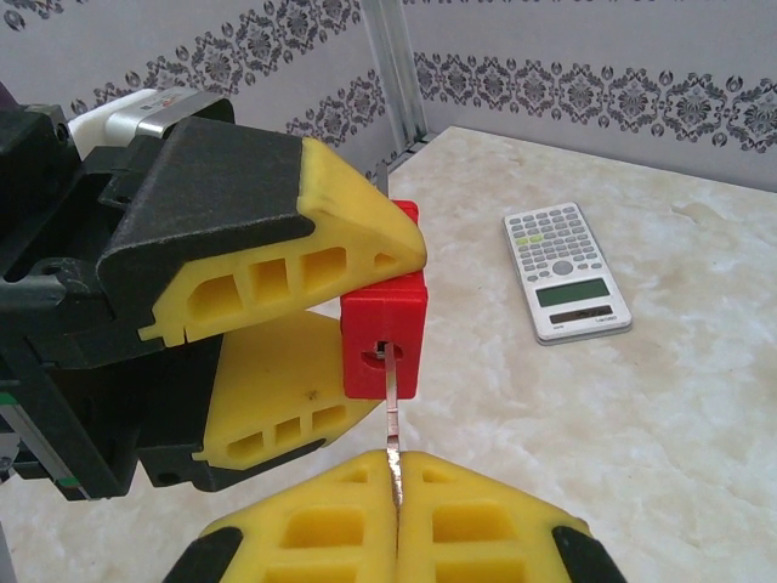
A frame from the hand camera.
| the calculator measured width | 79 mm |
